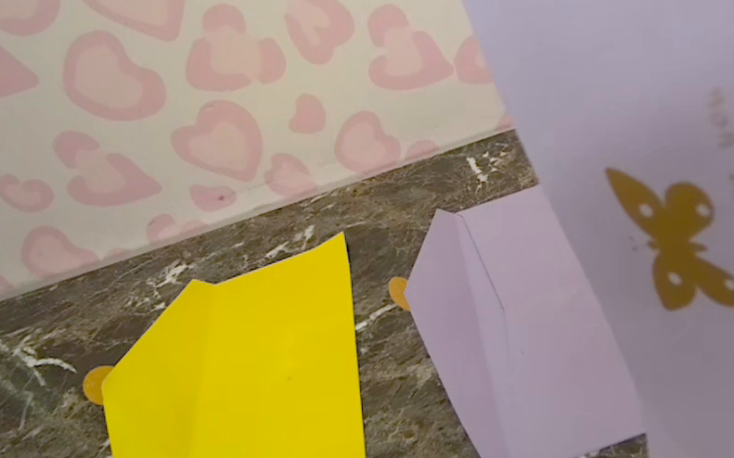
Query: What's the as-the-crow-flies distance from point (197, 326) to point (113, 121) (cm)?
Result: 19.0 cm.
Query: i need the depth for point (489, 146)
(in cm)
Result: 54.7 cm.
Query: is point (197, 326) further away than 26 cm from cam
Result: Yes.
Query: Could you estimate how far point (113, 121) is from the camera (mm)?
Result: 591 mm.
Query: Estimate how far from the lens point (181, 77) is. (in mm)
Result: 567 mm.
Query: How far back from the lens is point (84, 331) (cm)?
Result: 57.0 cm.
